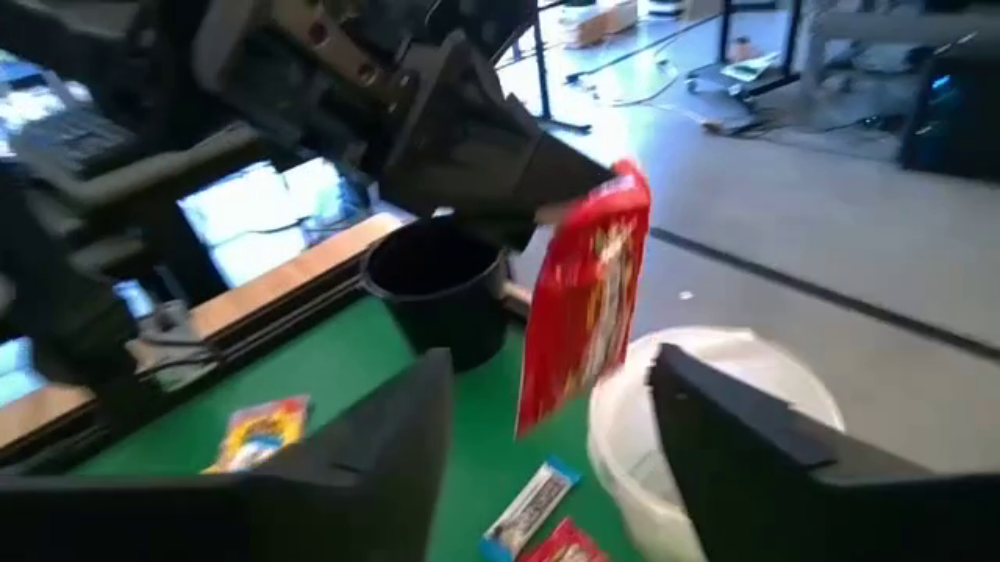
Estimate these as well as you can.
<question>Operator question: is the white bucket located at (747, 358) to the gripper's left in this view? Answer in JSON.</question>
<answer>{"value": false}</answer>
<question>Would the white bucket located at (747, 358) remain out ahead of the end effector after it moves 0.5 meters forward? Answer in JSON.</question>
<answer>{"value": false}</answer>
